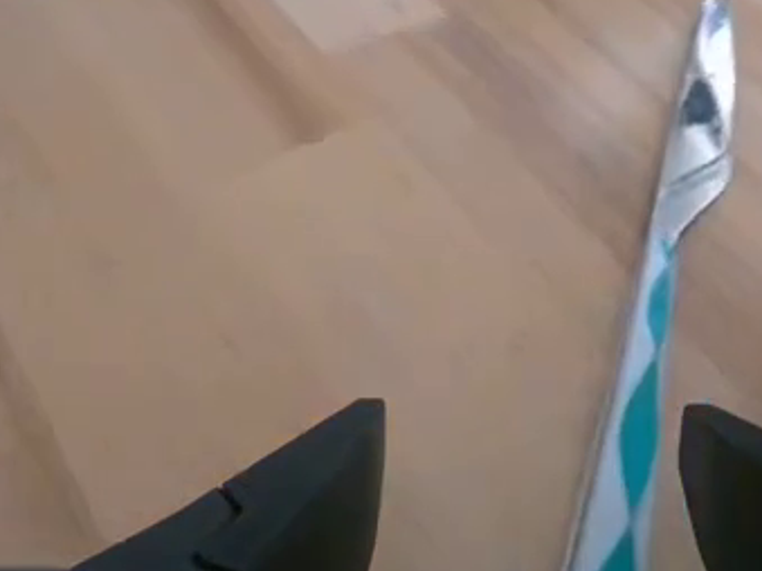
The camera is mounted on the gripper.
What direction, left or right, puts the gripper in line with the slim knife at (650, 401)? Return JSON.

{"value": "right"}

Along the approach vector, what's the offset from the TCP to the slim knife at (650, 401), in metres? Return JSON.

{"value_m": 0.029}

